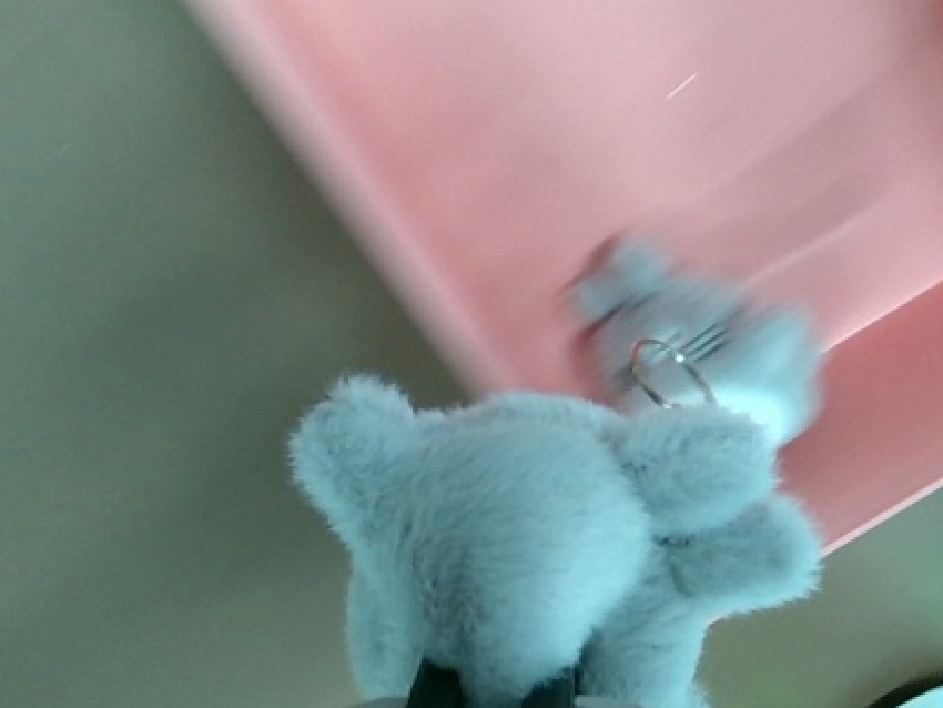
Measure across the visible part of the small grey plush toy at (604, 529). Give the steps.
Physical size ≈ 8.8 cm
Endpoints: (354, 667), (768, 440)
Apparent size = √((768 − 354)² + (667 − 440)²) = 472 px
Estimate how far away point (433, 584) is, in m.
0.137
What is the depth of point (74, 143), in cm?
30.6
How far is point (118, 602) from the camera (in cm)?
39.6
